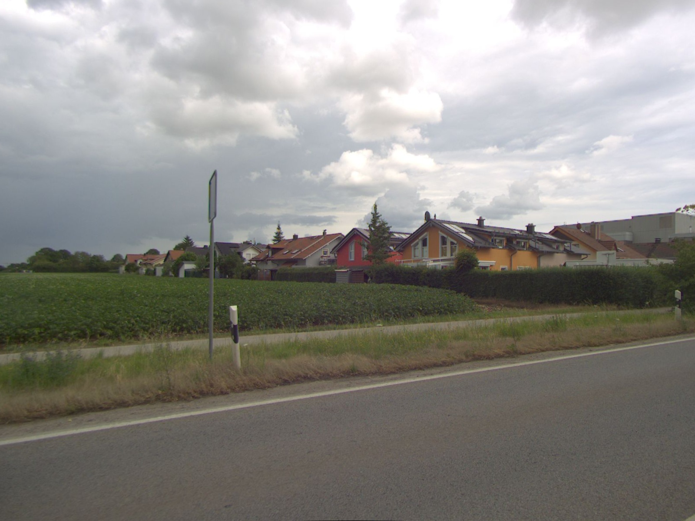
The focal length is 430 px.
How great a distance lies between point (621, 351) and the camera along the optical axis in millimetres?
7939

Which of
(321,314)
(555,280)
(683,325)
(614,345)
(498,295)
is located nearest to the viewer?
(614,345)

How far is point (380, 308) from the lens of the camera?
52.0 feet

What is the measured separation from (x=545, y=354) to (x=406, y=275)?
86.9ft

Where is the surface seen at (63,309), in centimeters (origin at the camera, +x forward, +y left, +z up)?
(1215, 796, -133)

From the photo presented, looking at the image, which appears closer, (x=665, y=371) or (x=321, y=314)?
(x=665, y=371)

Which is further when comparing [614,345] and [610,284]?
[610,284]

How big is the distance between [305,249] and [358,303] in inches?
1753

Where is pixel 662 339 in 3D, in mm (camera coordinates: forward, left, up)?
(9108, -6814, -1644)

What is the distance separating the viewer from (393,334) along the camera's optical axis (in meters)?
8.66

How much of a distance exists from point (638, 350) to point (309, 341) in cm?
634

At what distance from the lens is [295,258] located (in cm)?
6168

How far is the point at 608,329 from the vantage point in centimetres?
996

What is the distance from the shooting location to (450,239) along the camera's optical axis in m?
39.8

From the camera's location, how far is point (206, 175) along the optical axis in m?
6.87

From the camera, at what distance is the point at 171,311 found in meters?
12.7

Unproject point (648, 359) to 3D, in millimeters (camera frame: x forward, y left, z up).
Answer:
(7120, -5094, -1602)

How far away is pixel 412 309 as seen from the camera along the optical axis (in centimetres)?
1621

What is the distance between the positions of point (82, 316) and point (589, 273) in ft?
73.8

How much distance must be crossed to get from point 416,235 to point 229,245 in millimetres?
36390

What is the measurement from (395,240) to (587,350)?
3983cm

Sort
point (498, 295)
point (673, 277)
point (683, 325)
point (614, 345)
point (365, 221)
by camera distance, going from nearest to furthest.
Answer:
point (614, 345), point (683, 325), point (673, 277), point (498, 295), point (365, 221)

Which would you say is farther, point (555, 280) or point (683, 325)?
point (555, 280)
